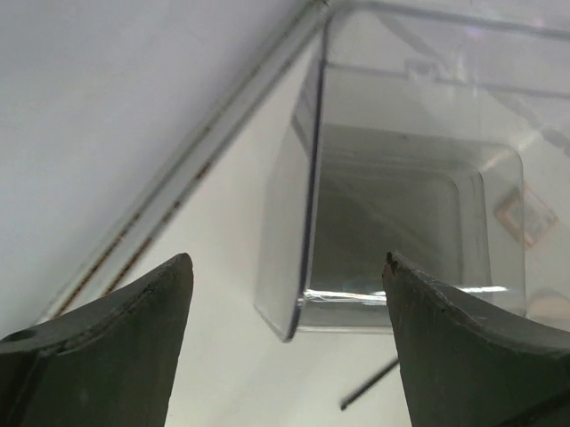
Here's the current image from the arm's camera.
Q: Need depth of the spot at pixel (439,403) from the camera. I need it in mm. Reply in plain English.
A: The image puts the spot at pixel (439,403) at a depth of 92 mm.
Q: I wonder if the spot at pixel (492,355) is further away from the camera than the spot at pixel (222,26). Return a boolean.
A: False
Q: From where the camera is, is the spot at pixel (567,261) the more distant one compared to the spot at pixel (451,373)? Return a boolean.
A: True
